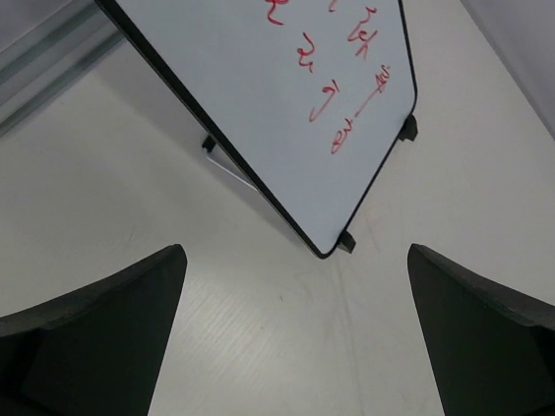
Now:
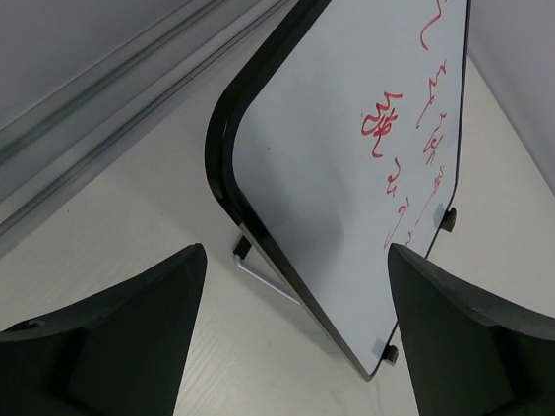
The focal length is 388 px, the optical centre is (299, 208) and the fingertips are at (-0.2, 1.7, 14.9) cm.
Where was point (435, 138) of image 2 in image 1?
[364, 31]
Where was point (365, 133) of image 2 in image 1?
out of view
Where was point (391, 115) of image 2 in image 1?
out of view
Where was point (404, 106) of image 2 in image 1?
out of view
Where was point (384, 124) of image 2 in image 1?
out of view
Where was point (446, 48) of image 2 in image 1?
out of view
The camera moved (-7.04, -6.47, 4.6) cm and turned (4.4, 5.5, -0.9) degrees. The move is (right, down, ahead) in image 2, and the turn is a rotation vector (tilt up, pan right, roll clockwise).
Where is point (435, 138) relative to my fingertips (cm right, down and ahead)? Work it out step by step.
Match in image 1: (364, 31)
Lens distortion: small
Corrected for the turn = (364, 31) rotated by (-4.4, -5.5, 0.9) degrees = (327, 68)
Shift in x = 327 − 435 = -108 px
Pixels from centre = 327 − 299 = 28 px
Depth = (focal length × move right − pixels from centre × move ahead) / shift = (388 × (-7.04) − 28 × 4.6) / (-108) = (-2731.52 − 128.8) / (-108) = -2860.32 / (-108) = 26.5 cm
Right of the camera = (x − centre x) × depth / focal length = (435 − 299) × 26.5 / 388 = 9.3 cm
Down from the camera = (y − centre y) × depth / focal length = (138 − 208) × 26.5 / 388 = -4.8 cm
From the fingertips = (right, down, depth) − fingertips = (9.3, -4.8, 26.5) − (-0.2, 1.7, 14.9) = (9.5, -6.5, 11.6) cm
Is that point where the fingertips would close? no
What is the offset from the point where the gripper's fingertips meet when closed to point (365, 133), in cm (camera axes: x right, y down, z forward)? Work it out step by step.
Match in image 1: out of view, so can't triangulate
Estimated depth ≈ 16.2 cm
Right of the camera = (x − centre x) × depth / focal length = (365 − 299) × 16.2 / 388 = 2.8 cm
Down from the camera = (y − centre y) × depth / focal length = (133 − 208) × 16.2 / 388 = -3.1 cm
From the fingertips = (right, down, depth) − fingertips = (2.8, -3.1, 16.2) − (-0.2, 1.7, 14.9) = (3.0, -4.8, 1.3) cm
Is that point where the fingertips would close? no
